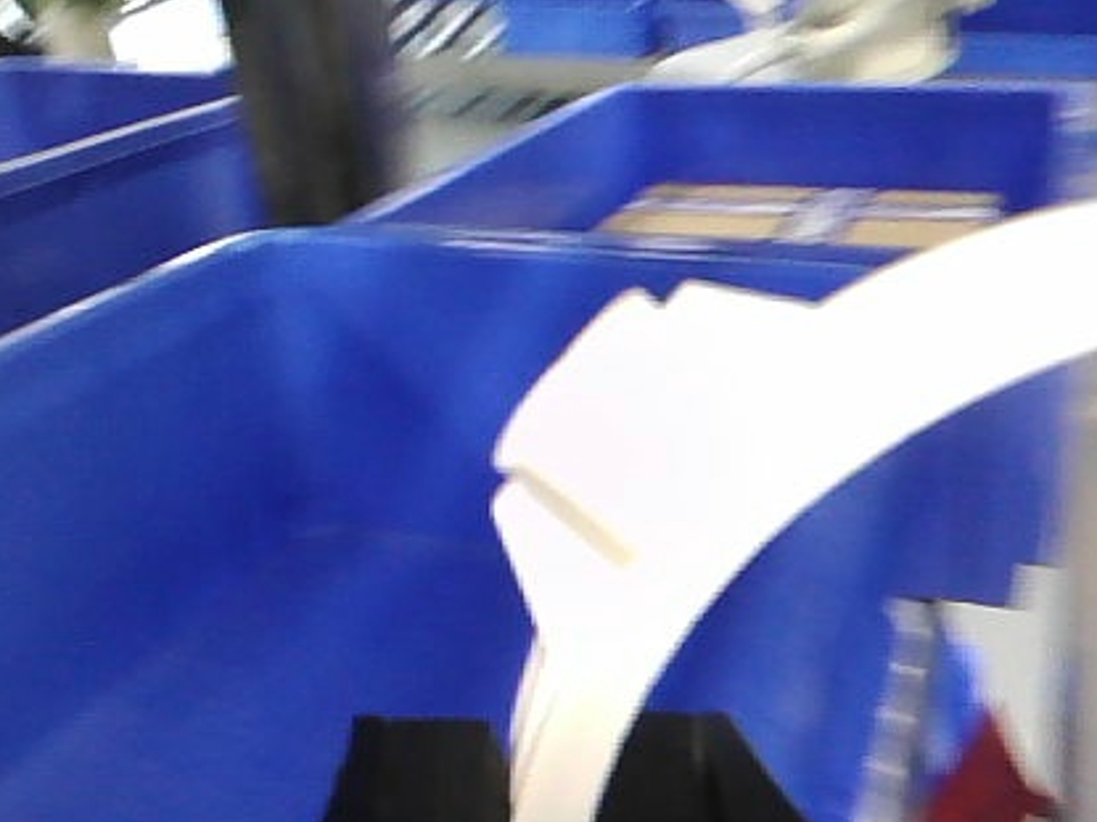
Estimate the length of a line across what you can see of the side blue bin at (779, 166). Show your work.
Real span ≈ 38.1 cm
Edge pixels: (461, 166), (1095, 166)
Span in the image = 1095 - 461 = 634 px
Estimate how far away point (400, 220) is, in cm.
68.0
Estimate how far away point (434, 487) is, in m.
0.641
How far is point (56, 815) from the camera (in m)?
0.481
